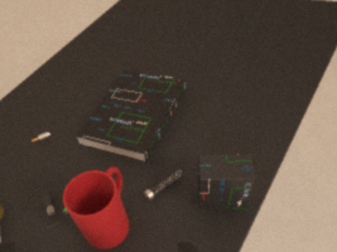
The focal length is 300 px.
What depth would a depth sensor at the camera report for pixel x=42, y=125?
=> Estimated at 0.678 m.
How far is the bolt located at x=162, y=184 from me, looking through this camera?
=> 0.525 m, roughly.
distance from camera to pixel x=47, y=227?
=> The camera is 0.486 m from pixel x=47, y=227.
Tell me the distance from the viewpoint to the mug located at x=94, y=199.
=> That's 0.480 m.
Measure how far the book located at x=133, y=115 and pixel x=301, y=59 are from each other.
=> Roughly 0.413 m.
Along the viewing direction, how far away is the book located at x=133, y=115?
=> Around 0.645 m.
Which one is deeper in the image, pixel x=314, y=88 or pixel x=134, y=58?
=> Pixel x=134, y=58 is deeper.
